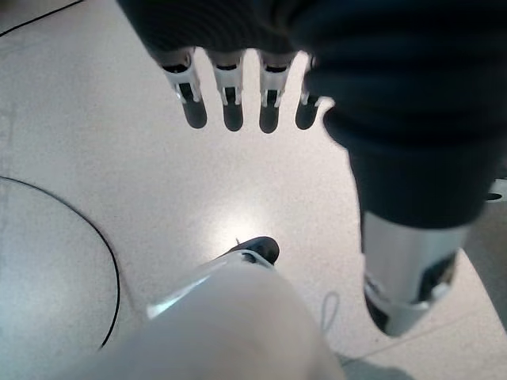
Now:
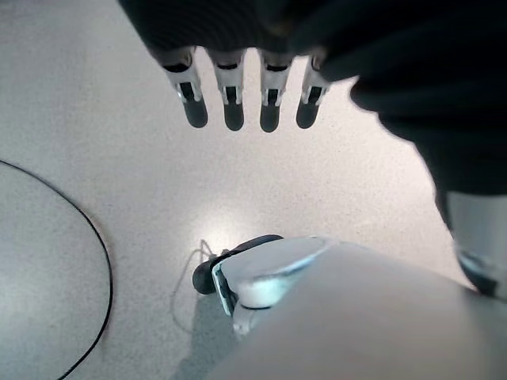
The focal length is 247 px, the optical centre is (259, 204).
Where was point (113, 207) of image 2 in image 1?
[118, 218]
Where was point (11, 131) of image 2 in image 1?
[28, 154]
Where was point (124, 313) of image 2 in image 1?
[131, 314]
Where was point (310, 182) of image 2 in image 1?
[300, 185]
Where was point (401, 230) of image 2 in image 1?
hidden
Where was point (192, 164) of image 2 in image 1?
[187, 174]
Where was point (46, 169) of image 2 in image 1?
[59, 187]
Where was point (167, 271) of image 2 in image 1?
[168, 275]
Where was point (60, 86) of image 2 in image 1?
[68, 109]
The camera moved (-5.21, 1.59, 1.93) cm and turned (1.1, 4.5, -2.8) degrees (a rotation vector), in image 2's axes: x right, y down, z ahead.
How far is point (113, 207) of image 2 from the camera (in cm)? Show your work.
In image 1: (118, 218)
Lens distortion: small
Corrected for the turn = (118, 218) rotated by (-1.1, -4.5, 2.8) degrees = (90, 216)
Disparity in x = 90 - 113 = -23 px
Pixels from centre = 90 - 259 = -169 px
Depth = (focal length · move right - pixels from centre · move ahead) / disparity = (247 · (-5.21) - (-169) · 1.93) / (-23) = (-1286.87 - (-326.17)) / (-23) = -960.7 / (-23) = 41.8 cm
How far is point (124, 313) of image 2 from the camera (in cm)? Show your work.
In image 1: (131, 314)
Lens distortion: small
Corrected for the turn = (131, 314) rotated by (-1.1, -4.5, 2.8) degrees = (98, 318)
Disparity in x = 98 - 124 = -26 px
Pixels from centre = 98 - 259 = -161 px
Depth = (focal length · move right - pixels from centre · move ahead) / disparity = (247 · (-5.21) - (-161) · 1.93) / (-26) = (-1286.87 - (-310.73)) / (-26) = -976.14 / (-26) = 37.5 cm
